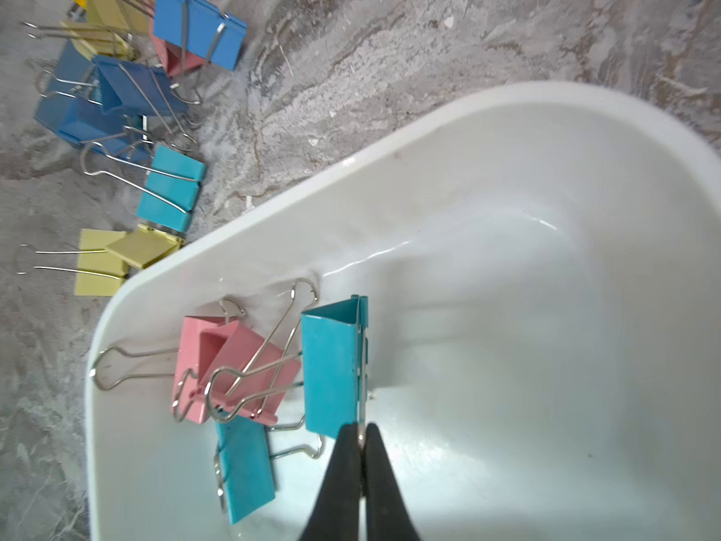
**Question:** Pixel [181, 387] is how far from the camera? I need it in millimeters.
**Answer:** 164 millimeters.

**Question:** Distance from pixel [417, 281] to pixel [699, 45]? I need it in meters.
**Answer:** 0.144 meters.

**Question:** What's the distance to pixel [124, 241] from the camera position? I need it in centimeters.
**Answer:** 23.5 centimeters.

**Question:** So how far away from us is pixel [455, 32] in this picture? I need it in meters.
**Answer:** 0.161 meters.

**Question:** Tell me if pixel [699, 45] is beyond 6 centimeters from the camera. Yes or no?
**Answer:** Yes.

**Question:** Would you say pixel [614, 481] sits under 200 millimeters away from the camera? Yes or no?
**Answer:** Yes.

